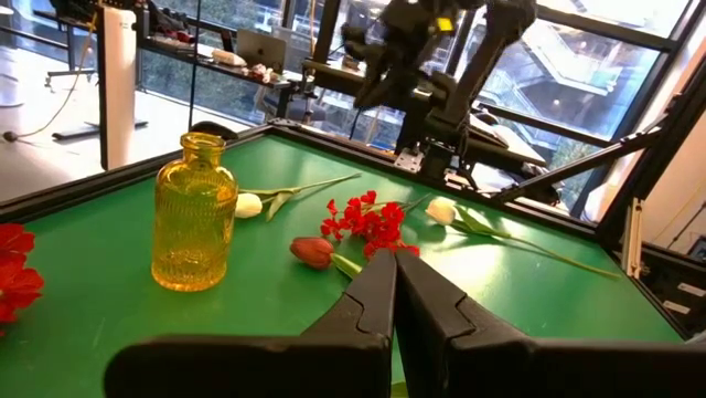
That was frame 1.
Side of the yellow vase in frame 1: left.
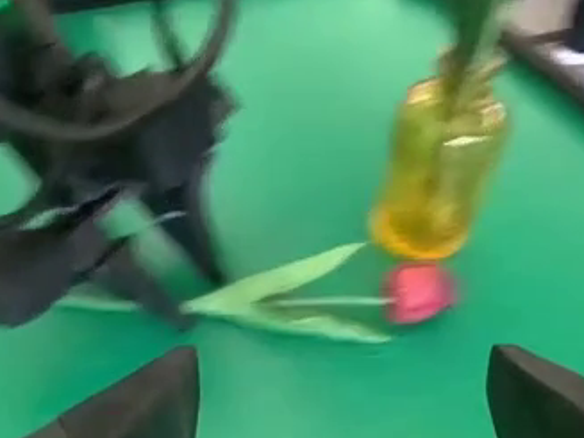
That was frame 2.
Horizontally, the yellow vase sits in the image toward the right.
